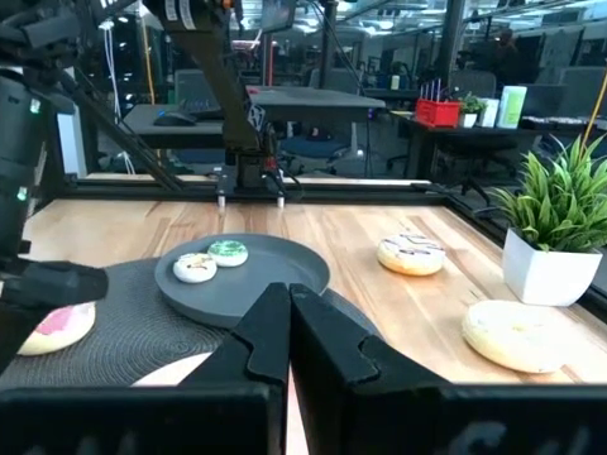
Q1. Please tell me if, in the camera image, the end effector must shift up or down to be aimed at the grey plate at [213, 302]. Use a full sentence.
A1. To be aimed dead at the grey plate at [213, 302], I should move in my camera view down.

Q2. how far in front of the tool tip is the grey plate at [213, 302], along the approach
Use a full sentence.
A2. Looking down the gripper's axis, the fingertips are behind the grey plate at [213, 302] by 28 centimetres.

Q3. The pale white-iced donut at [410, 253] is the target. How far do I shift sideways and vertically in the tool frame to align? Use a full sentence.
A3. The alignment correction needed for the pale white-iced donut at [410, 253] in the tool frame is 19 centimetres right and 15 centimetres down.

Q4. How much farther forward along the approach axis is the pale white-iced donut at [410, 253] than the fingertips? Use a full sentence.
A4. The along-axis distance from the fingertips to the pale white-iced donut at [410, 253] works out to 37 centimetres.

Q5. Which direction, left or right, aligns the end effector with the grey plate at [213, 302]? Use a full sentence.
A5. For alignment with the grey plate at [213, 302], the direction of travel is left.

